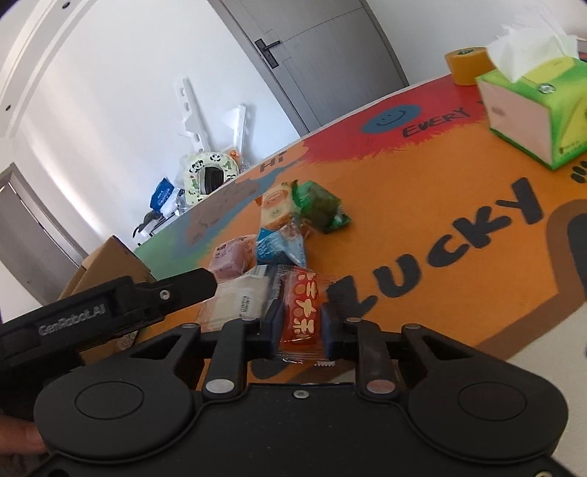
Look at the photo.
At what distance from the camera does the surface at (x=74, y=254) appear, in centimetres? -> ~204.1 centimetres
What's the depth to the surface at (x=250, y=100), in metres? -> ~1.624 metres
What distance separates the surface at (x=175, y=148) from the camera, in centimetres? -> ~178.8 centimetres
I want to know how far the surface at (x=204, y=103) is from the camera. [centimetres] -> ~160.4 centimetres
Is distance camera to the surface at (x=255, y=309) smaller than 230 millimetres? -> yes
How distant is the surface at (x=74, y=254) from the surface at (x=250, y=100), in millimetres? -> ~2243 millimetres
